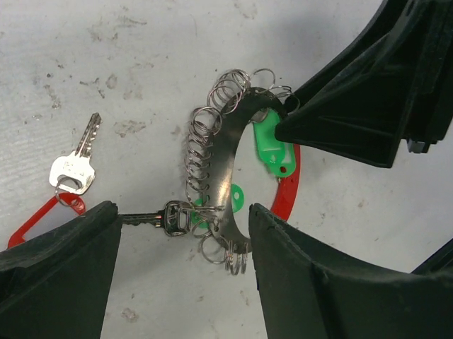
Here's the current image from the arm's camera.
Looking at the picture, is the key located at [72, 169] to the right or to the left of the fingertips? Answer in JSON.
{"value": "left"}
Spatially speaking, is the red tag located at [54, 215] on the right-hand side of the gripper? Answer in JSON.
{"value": false}
